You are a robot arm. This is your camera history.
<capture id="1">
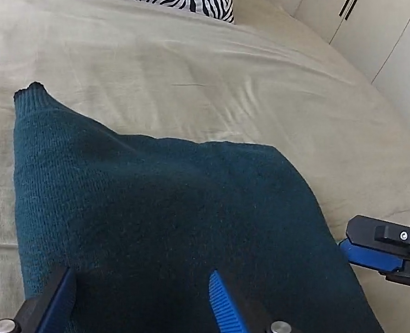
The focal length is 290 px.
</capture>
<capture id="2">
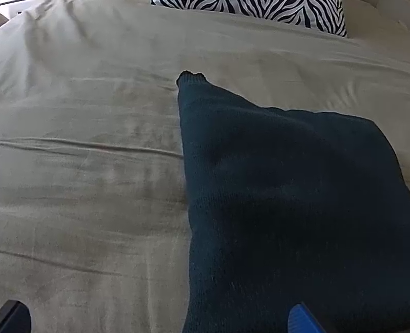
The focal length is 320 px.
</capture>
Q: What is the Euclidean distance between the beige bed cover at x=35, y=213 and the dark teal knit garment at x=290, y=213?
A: ~0.210m
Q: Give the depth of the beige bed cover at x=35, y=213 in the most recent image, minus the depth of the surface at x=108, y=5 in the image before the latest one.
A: -0.282m
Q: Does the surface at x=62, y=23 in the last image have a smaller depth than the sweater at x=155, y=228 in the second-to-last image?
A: No
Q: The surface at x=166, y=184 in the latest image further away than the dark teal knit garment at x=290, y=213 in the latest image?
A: Yes
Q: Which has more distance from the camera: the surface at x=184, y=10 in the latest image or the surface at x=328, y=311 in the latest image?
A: The surface at x=184, y=10 in the latest image
